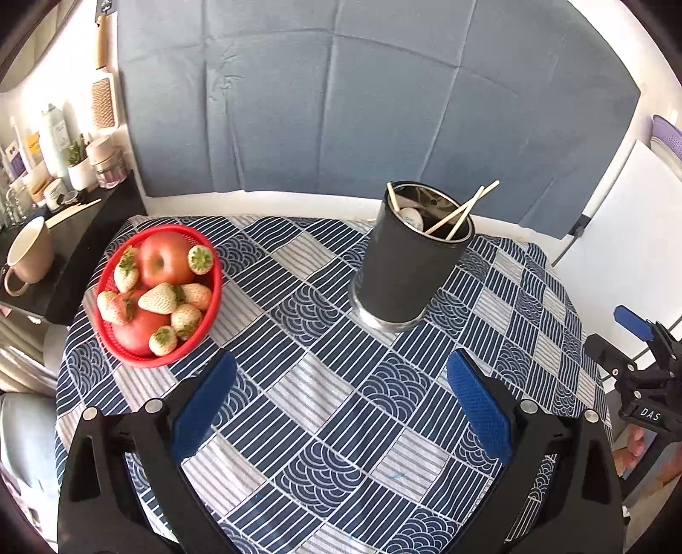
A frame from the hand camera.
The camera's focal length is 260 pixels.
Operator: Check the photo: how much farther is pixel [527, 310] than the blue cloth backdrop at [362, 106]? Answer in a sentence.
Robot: Seen from the camera, pixel [527, 310] lies further off than the blue cloth backdrop at [362, 106] by about 0.056 meters.
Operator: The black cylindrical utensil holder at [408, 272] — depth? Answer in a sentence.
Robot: The estimated depth of the black cylindrical utensil holder at [408, 272] from the camera is 0.264 meters.
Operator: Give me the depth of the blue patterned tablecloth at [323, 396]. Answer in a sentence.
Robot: As far as I can tell, the blue patterned tablecloth at [323, 396] is 0.275 meters from the camera.
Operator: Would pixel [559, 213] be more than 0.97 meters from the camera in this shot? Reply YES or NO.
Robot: NO
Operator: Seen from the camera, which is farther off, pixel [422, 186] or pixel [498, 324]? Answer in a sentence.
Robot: Between pixel [422, 186] and pixel [498, 324], the greater distance from the camera belongs to pixel [498, 324].
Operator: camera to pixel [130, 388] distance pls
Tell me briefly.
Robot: Measured from the camera, pixel [130, 388] is 0.223 meters away.
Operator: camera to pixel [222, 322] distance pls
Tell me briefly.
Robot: Measured from the camera, pixel [222, 322] is 0.308 meters away.
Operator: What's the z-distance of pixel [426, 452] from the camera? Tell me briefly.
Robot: The distance between the lens and pixel [426, 452] is 0.244 meters.
